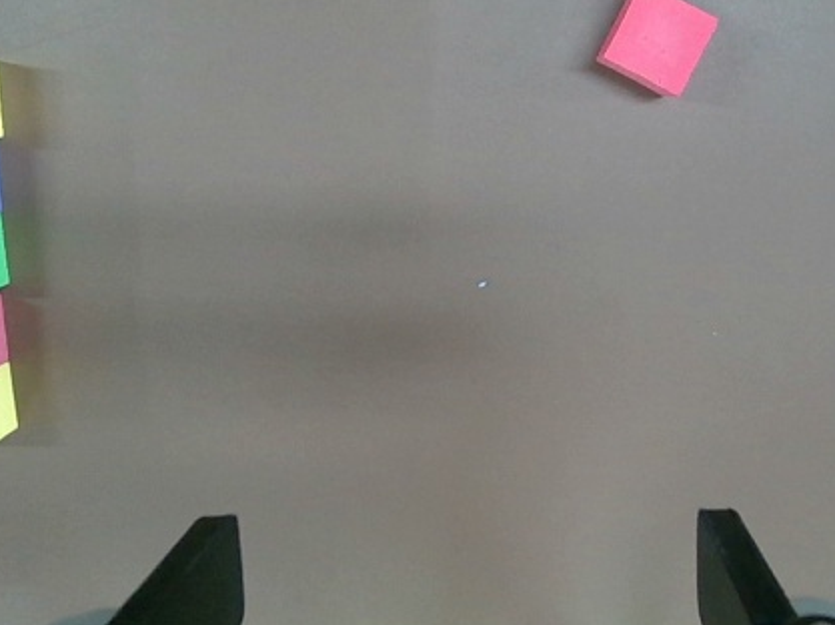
Q: how far do the fingers have to go forward to get to the hot-pink block @ (661, 35)
Measure in m. Number only.
A: 0.398
Q: is the hot-pink block @ (661, 35) on the gripper's right side
(Y/N)
A: Y
Q: vertical offset, wrist-cam image, gripper line to the hot-pink block @ (661, 35)
Measure in m. Number only. Count up as positive.
A: +0.160
